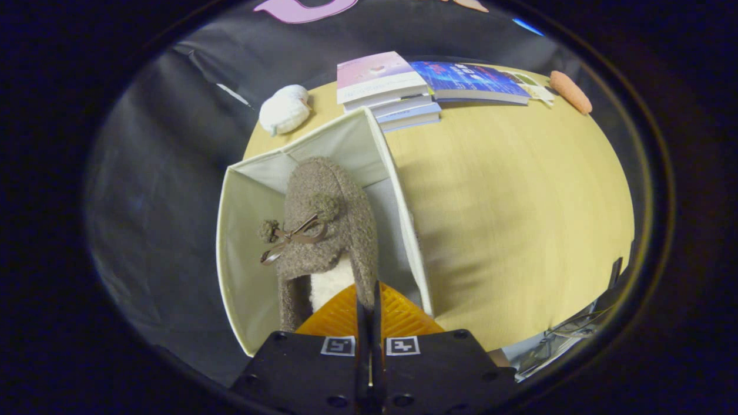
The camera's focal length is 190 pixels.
**Question:** How far does the camera sit from pixel [395, 90]?
A. 126 cm
B. 26 cm
C. 58 cm
**Answer:** B. 26 cm

**Question:** Where along the depth axis is the wooden table at [508, 218], counting from the camera?
A. 12 cm
B. 24 cm
C. 48 cm
**Answer:** B. 24 cm

**Question:** Compute the depth of the blue book at [470, 83] in camera coordinates.
A. 27 cm
B. 41 cm
C. 61 cm
D. 18 cm
**Answer:** A. 27 cm

**Question:** The open cream fabric storage box at [244, 229] and pixel [499, 206]: which of them is farther from the lens?
A. pixel [499, 206]
B. the open cream fabric storage box at [244, 229]
**Answer:** A. pixel [499, 206]

**Question:** What's the z-distance of pixel [521, 134] from the camera?
A. 40 cm
B. 26 cm
**Answer:** B. 26 cm

**Question:** Estimate, in the real 3D scene, the distance from the open cream fabric storage box at [244, 229] to pixel [499, 206].
A. 36 cm
B. 69 cm
**Answer:** A. 36 cm

